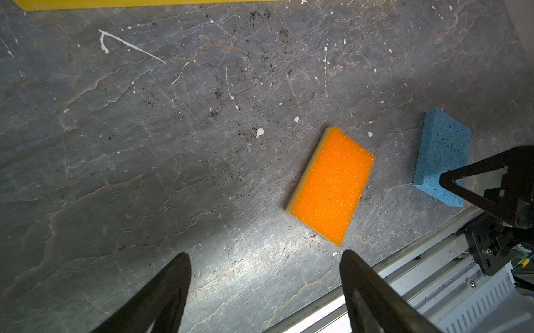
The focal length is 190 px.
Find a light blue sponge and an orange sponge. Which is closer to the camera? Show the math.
Light blue sponge: pixel (439, 155), depth ≈ 27.3 cm
Orange sponge: pixel (330, 186), depth ≈ 21.5 cm
Comparison: 21.5 < 27.3
Closer: orange sponge
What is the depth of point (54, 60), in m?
0.182
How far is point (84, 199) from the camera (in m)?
0.173
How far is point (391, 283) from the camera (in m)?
0.239
